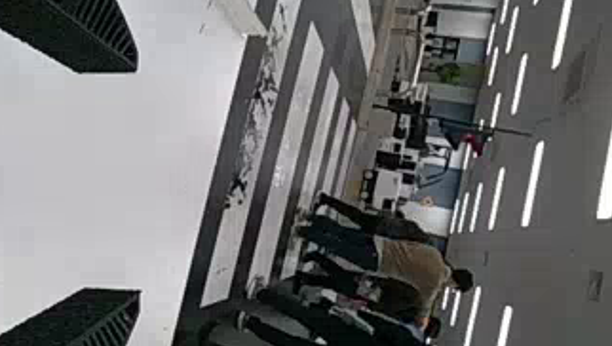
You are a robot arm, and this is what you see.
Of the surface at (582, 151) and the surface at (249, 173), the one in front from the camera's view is the surface at (249, 173).
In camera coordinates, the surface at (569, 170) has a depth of 4.80 m.
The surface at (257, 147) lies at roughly 2.82 m from the camera.
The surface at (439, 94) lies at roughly 10.93 m from the camera.
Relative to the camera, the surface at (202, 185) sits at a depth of 0.66 m.
